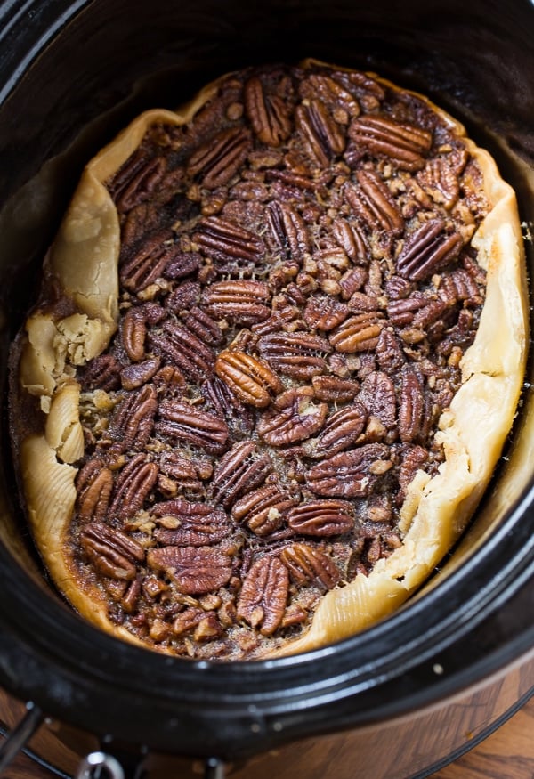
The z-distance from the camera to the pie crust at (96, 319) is 0.54 m.
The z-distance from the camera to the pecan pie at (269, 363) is 0.52 m.
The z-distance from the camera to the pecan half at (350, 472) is 0.51 m.
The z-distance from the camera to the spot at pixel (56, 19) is 0.51 m.
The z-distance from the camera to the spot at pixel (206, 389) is 0.52 m.
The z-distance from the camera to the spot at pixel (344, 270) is 0.54 m.
